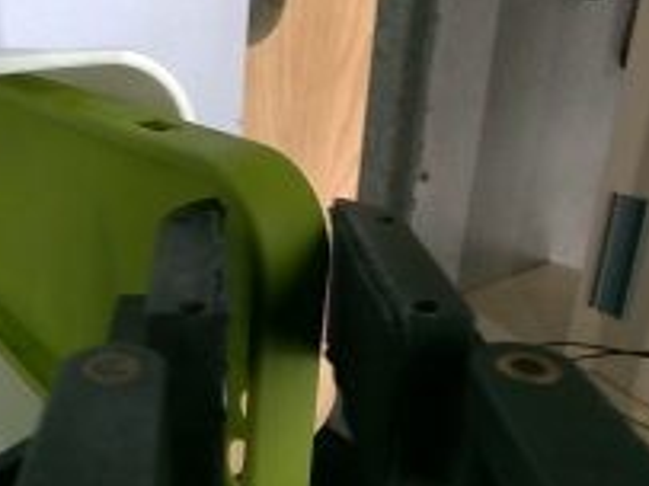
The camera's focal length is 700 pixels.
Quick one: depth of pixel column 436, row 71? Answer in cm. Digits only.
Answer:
140.5
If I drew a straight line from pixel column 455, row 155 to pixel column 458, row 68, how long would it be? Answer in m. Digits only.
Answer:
0.184
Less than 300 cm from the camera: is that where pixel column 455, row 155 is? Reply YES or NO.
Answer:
YES.
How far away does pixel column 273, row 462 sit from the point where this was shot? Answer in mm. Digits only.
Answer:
99
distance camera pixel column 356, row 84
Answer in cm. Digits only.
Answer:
35.4
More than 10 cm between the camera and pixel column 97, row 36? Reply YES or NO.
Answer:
YES.
